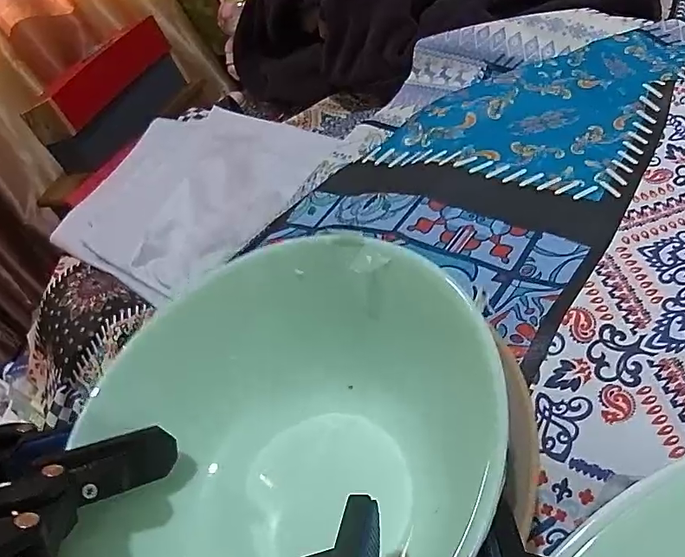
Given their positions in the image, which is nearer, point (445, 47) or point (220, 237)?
point (445, 47)

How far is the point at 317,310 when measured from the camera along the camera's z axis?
0.17 metres

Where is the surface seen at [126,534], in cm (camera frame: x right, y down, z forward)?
(-7.1, 7.6, 14.5)

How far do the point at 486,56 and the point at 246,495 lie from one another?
454 millimetres

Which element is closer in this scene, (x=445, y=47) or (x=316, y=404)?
(x=316, y=404)

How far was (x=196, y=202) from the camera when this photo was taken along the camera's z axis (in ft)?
2.03

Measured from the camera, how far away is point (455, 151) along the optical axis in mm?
284

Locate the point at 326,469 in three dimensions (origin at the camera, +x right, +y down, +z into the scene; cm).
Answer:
(-0.6, 5.8, 15.6)

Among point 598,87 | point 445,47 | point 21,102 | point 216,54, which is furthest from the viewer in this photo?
point 216,54

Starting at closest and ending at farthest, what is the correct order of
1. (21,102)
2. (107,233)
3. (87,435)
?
(87,435) < (107,233) < (21,102)

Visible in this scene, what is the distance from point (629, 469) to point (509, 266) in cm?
10.5

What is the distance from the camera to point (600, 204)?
0.22 m

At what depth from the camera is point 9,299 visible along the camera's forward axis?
137.5 centimetres

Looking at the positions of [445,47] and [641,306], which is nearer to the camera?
[641,306]

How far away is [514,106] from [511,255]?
121 mm

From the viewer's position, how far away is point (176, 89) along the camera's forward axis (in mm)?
931

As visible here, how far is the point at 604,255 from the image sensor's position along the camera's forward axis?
0.20 meters

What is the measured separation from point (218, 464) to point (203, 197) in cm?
49.1

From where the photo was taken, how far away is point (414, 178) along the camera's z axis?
281 millimetres

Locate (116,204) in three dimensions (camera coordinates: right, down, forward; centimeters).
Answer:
(-29.8, -10.8, 66.1)

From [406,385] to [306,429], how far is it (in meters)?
0.04

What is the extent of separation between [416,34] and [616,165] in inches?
15.73

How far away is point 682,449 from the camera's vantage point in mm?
128
